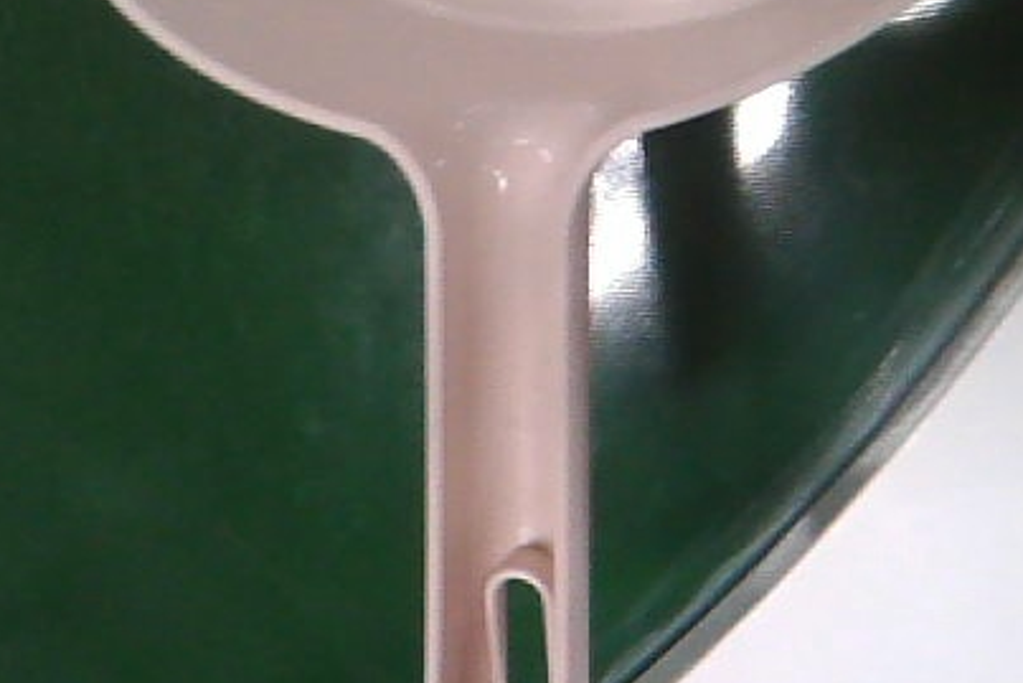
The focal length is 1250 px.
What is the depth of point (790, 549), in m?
0.268
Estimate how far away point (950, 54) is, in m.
0.248
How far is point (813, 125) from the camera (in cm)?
26.2
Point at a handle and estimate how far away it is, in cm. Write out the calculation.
Position in the image: (506, 194)
Opposite edges: (427, 474), (587, 474)
Size in pixels = 587 − 427 = 160 px
Actual size ≈ 3.0 cm
Depth = focal length × actual size ÷ size in pixels = 1250 × 3.0 ÷ 160 = 23.4 cm
